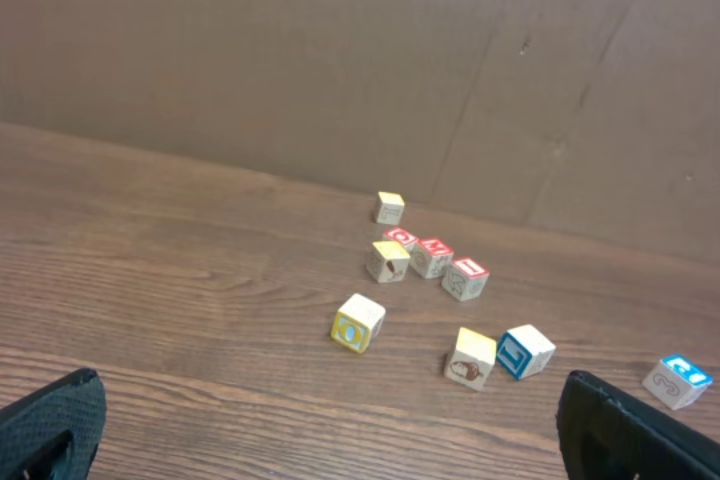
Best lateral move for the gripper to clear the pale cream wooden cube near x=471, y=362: left.
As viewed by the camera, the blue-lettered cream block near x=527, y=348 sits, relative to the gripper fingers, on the right.
